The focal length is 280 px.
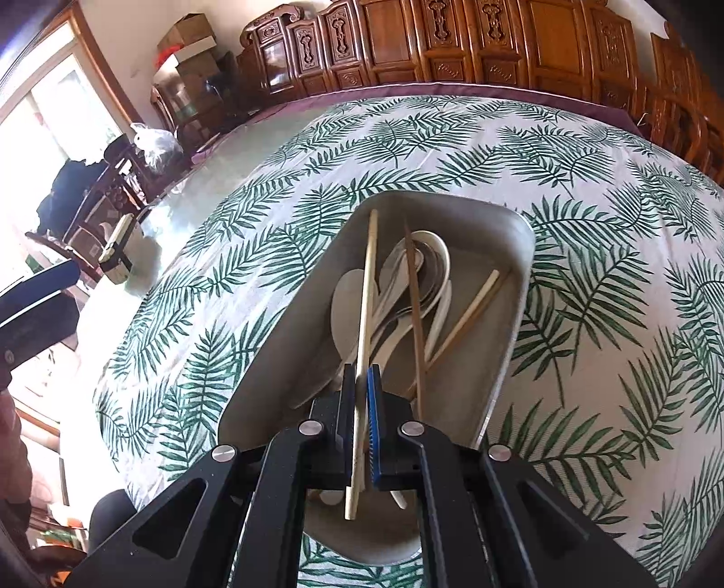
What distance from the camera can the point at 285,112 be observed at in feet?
3.458

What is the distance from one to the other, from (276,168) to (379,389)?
1.371 feet

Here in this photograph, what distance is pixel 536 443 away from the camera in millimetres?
122

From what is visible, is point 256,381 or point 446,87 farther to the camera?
point 446,87

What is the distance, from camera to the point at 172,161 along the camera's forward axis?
1.232 metres

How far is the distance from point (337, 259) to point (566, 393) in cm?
17.2

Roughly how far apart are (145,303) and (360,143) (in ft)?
1.290

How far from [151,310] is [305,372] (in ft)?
0.921

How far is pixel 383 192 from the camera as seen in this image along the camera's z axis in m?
0.188

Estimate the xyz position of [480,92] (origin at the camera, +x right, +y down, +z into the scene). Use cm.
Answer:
(40.3, -71.1, 66.5)

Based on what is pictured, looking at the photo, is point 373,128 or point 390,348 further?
point 373,128

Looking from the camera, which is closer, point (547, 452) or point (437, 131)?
point (547, 452)

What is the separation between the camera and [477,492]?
0.206 ft

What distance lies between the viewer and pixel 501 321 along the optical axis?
16.6 cm

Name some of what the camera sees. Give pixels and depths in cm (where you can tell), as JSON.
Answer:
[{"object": "grey tray", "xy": [511, 289], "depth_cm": 17.3}, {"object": "dark chopstick", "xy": [414, 316], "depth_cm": 16.3}, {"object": "light wooden chopstick", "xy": [368, 281]}]

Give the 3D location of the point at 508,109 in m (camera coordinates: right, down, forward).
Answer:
(0.253, -0.334, 0.337)

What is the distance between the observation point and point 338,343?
0.181 metres

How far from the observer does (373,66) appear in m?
0.900
